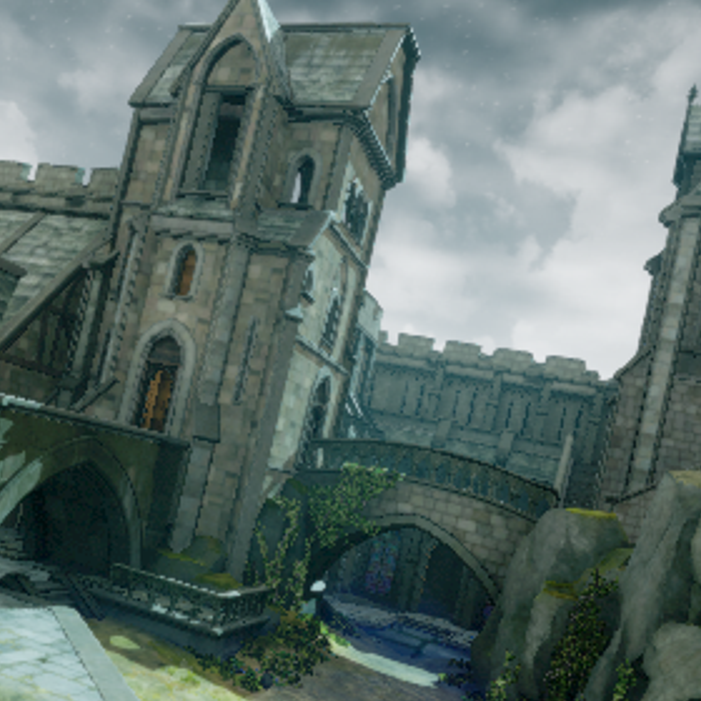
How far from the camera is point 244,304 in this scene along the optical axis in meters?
28.4

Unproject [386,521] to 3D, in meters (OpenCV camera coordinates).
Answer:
(1.17, 6.23, 28.75)

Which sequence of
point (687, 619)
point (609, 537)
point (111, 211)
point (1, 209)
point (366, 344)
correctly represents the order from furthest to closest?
point (366, 344) → point (1, 209) → point (111, 211) → point (609, 537) → point (687, 619)

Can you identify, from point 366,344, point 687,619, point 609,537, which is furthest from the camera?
point 366,344

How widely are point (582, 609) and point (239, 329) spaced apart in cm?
1417

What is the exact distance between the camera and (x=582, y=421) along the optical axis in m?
49.0

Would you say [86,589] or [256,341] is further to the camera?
[256,341]

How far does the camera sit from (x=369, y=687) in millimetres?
23880

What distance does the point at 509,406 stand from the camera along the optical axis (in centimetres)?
5023

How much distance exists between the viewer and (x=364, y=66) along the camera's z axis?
31624mm

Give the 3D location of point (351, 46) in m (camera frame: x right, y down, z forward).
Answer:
(-0.21, -11.63, 32.65)

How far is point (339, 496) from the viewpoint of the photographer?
28.9 metres

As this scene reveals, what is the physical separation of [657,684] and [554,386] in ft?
109

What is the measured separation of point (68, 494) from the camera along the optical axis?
78.1 ft

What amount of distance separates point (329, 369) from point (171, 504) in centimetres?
889

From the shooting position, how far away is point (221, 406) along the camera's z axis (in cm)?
2778

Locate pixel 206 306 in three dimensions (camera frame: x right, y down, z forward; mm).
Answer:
(-5229, -1496, 28269)

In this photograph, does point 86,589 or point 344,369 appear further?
point 344,369

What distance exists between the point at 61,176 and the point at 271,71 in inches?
476

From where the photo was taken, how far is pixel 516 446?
1827 inches

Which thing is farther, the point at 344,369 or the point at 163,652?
the point at 344,369

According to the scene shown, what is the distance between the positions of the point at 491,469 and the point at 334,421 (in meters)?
7.79

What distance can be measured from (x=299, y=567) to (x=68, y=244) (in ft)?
55.1
